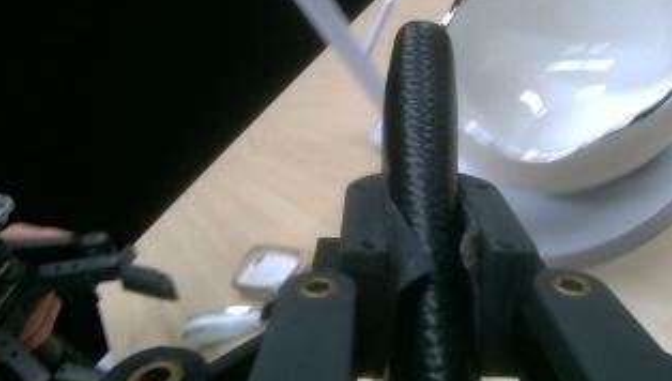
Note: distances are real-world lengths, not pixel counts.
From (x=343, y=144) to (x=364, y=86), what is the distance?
3.61 inches

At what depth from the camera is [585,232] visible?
0.759 feet

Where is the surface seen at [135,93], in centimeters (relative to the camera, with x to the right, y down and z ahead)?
(-34.4, -16.9, 82.8)

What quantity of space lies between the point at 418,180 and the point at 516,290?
0.03m

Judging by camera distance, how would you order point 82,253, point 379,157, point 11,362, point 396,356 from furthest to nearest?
point 379,157
point 82,253
point 11,362
point 396,356

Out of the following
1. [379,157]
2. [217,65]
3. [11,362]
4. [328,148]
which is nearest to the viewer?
[11,362]

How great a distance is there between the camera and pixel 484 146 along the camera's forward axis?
8.59 inches

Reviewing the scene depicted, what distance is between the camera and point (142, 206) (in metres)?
0.89

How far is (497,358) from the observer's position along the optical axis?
76 millimetres

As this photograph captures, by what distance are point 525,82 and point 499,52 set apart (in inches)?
0.87

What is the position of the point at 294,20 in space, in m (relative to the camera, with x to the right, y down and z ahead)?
(-0.082, -0.340, 0.929)

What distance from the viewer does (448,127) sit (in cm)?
11.1

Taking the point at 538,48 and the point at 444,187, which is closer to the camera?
the point at 444,187

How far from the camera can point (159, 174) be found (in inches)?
34.85

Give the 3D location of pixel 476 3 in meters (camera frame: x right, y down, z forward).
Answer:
(0.076, -0.102, 0.245)

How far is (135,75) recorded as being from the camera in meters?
0.82

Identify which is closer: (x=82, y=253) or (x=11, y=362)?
(x=11, y=362)

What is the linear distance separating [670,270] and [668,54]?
101 millimetres

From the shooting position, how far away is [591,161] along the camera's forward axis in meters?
0.20

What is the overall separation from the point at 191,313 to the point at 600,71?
36.5 cm

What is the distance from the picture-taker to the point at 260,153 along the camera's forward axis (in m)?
0.55

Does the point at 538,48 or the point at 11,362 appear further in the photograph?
the point at 11,362

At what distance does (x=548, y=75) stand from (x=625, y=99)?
0.139 feet
